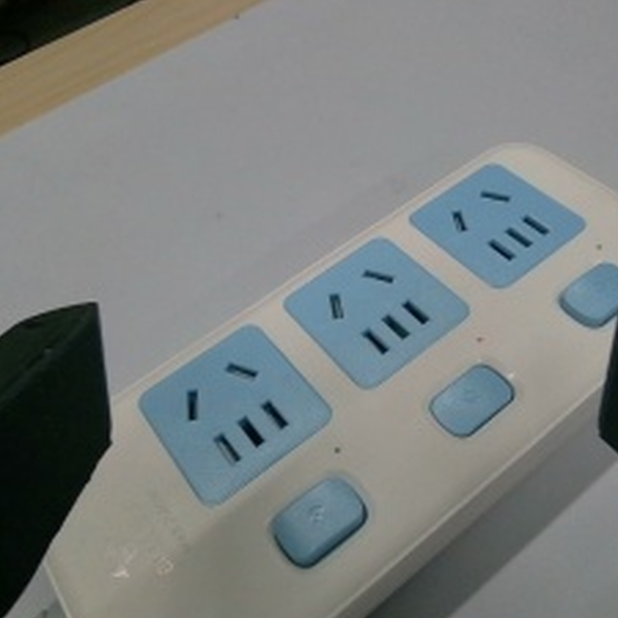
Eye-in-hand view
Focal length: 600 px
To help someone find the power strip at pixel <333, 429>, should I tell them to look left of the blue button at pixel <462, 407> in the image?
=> yes
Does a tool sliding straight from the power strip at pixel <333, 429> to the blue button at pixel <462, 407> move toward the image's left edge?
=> no
